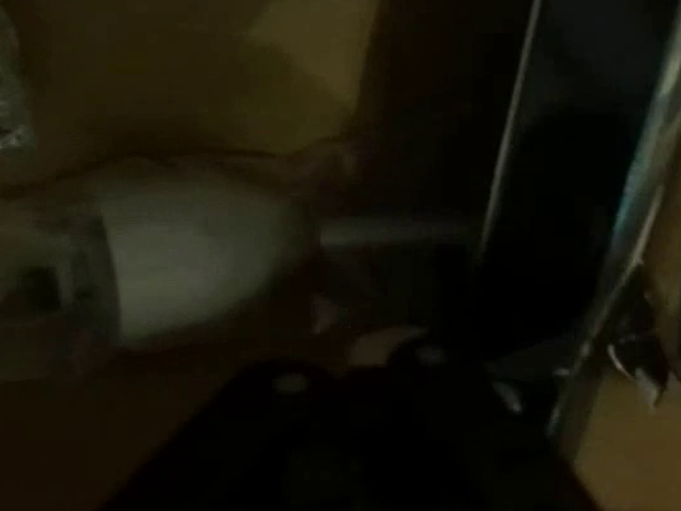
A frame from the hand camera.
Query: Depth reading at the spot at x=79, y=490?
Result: 7.6 inches
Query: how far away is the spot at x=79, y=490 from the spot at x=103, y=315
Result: 1.4 inches
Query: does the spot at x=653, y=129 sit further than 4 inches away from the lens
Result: yes
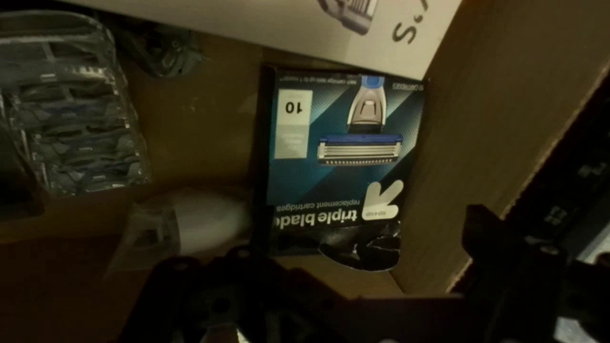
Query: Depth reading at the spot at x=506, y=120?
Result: 6.4 inches
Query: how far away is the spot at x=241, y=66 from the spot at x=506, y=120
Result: 5.1 inches
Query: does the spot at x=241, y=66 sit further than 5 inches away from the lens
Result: yes
